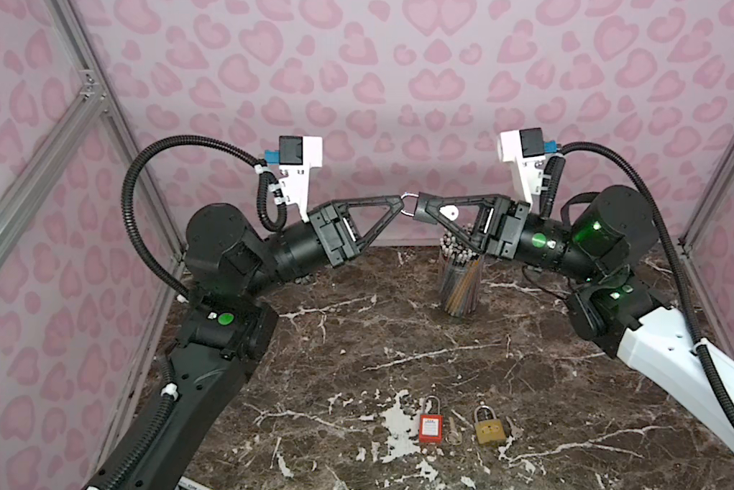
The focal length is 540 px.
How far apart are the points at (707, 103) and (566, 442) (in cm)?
68.3
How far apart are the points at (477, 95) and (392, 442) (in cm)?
64.6
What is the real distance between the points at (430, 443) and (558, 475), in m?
0.216
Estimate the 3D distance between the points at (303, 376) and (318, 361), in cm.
4.0
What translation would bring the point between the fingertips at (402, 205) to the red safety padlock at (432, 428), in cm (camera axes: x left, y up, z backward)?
-4.9, -33.3, -32.1
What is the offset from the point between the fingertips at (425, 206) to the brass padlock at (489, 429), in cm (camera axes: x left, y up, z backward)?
-12.3, -33.5, -33.0
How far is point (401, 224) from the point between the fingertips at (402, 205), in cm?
2.2
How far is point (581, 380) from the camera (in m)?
1.004
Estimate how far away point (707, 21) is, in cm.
89.7
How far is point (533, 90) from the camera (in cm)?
99.4
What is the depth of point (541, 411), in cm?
96.4
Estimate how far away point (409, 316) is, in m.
1.100
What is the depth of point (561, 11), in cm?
88.8
